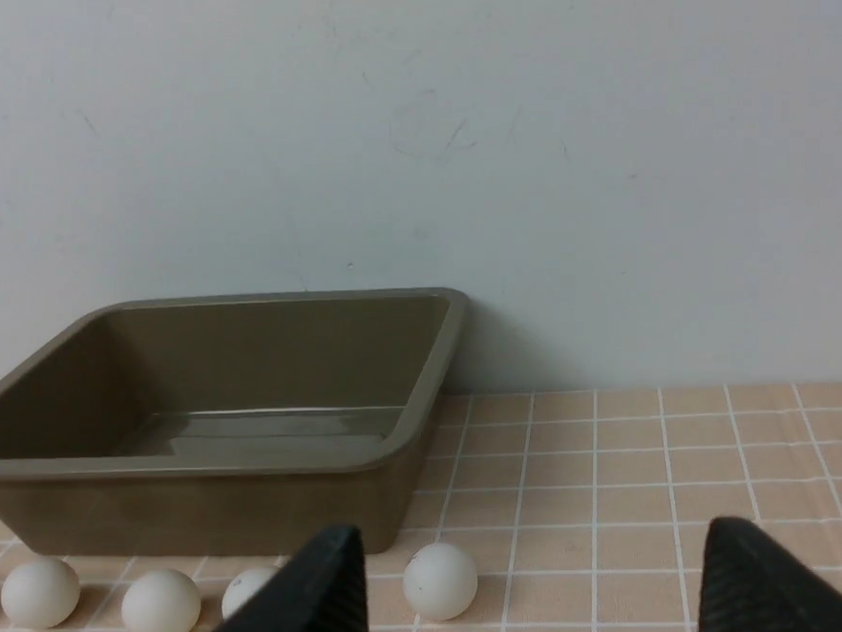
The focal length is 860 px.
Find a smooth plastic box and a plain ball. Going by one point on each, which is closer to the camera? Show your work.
Smooth plastic box: at (205, 428), depth ≈ 67.4 cm
Plain ball: at (439, 574), depth ≈ 44.9 cm
Comparison: 44.9 < 67.4
Answer: plain ball
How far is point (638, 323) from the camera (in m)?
0.639
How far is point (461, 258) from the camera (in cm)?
63.3
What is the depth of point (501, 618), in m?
0.464
